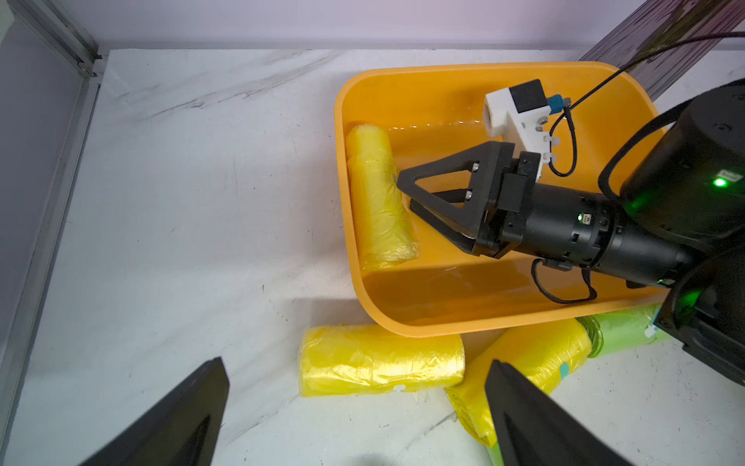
From the fingertips, the distance to the green roll at [619, 331] comes to 0.262 meters.
Only counting the approach direction, the yellow roll at [355, 360] is forward of the fingertip plane by 0.081 meters.
Relative to the jaws, the side-to-side position of the yellow roll at [355, 360] is 0.010 meters to the left.
